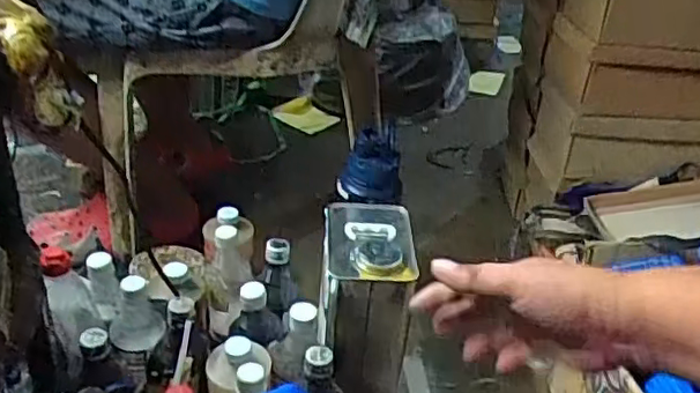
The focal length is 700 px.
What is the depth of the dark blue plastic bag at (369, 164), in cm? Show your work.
Endpoints: (370, 127), (370, 203)
Real span ≈ 10.1 cm
Apparent span = 203 - 127 = 76 px
Depth = focal length · real span / apparent span = 700 · 10.1 / 76 = 93.0 cm
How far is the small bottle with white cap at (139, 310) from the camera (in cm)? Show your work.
Endpoints: (137, 275), (137, 352)
Real span ≈ 9.3 cm
Apparent span = 352 - 275 = 77 px
Depth = focal length · real span / apparent span = 700 · 9.3 / 77 = 84.5 cm
